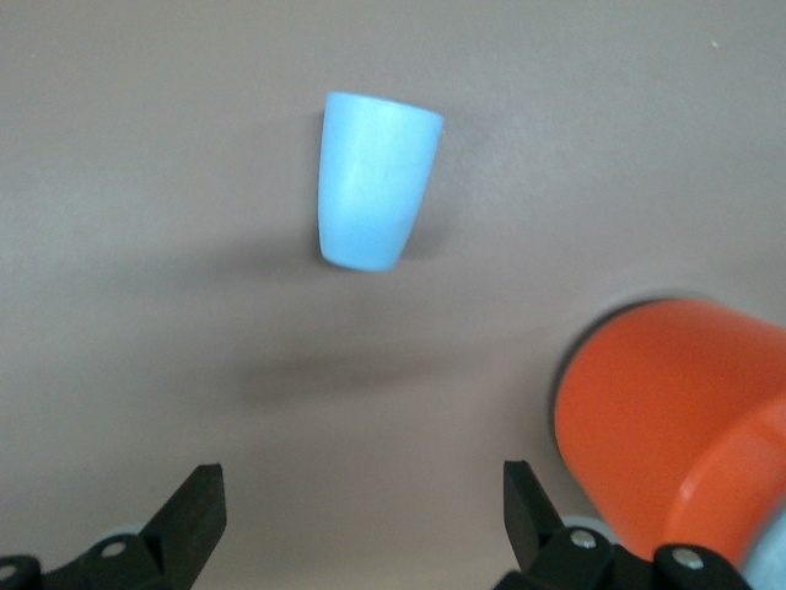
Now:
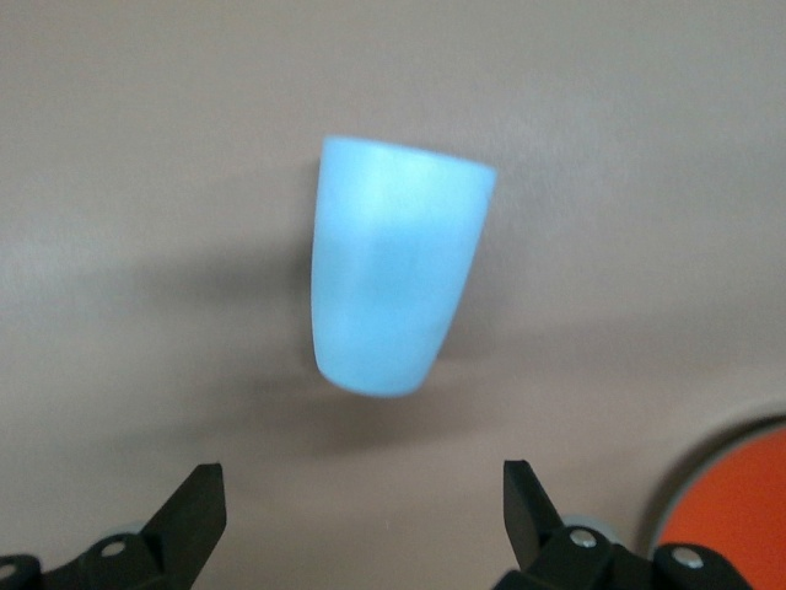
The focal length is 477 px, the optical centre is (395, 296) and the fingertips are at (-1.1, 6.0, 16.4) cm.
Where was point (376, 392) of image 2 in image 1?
[361, 267]
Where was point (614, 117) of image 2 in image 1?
[534, 81]
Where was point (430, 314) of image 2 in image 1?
[399, 212]
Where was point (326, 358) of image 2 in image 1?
[327, 243]
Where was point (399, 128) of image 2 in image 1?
[380, 87]
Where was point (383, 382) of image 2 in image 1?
[368, 260]
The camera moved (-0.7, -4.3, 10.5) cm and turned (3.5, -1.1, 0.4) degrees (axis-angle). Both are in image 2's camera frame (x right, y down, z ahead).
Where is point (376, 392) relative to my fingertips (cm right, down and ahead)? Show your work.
Match in image 1: (361, 267)
Lens distortion: small
Without the rotation = (361, 267) rotated by (-3.5, 1.1, -0.4) degrees = (370, 296)
Parallax in y = 296 - 392 = -96 px
Pixels from centre = 296 - 296 = 0 px
Depth = (focal length * move down - pixels from centre * move ahead) / parallax = (477 * (-4.3) - 0 * 10.5) / (-96) = (-2051.1 - 0) / (-96) = -2051.1 / (-96) = 21.4 cm
Right of the camera = (x - centre x) * depth / focal length = (376 - 395) * 21.4 / 477 = -0.9 cm
Down from the camera = (y - centre y) * depth / focal length = (392 - 296) * 21.4 / 477 = 4.3 cm
Offset = (right, down, depth) - fingertips = (-0.9, 4.3, 21.4) - (-1.1, 6.0, 16.4) = (0.2, -1.7, 5.0) cm
Would the fingertips close on that exact spot? no
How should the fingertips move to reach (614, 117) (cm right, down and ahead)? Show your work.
Match in image 1: (534, 81)
Lens distortion: small
Without the rotation = (534, 81) rotated by (-3.5, 1.1, -0.4) degrees = (539, 113)
Parallax in x = 539 - 614 = -75 px
Pixels from centre = 539 - 395 = 144 px
Depth = (focal length * move right - pixels from centre * move ahead) / parallax = (477 * (-0.7) - 144 * 10.5) / (-75) = (-333.9 - 1512) / (-75) = -1845.9 / (-75) = 24.6 cm
Right of the camera ~ 11.4 cm
Down from the camera ~ -9.3 cm
Offset = (right, down, depth) - fingertips = (11.4, -9.3, 24.6) - (-1.1, 6.0, 16.4) = (12.5, -15.3, 8.2) cm
Would the fingertips close on that exact spot? no
